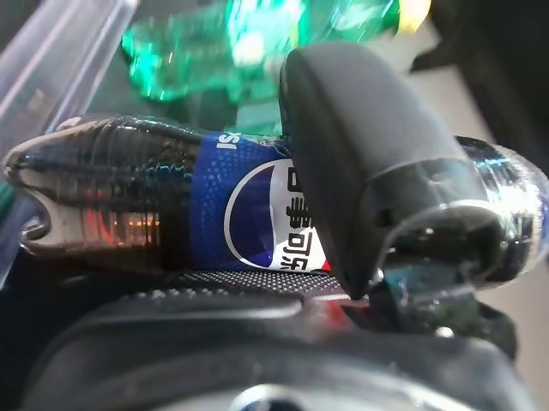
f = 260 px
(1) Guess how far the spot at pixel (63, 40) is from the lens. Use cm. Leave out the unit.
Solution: 17.7
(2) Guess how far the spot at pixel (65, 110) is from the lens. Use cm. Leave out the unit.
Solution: 17.1
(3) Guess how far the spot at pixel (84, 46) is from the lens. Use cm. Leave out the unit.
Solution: 19.4
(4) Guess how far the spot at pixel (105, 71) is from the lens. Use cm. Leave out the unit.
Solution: 21.2
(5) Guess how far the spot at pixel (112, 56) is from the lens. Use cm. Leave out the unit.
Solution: 22.2
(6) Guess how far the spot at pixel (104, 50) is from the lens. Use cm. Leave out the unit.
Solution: 21.3
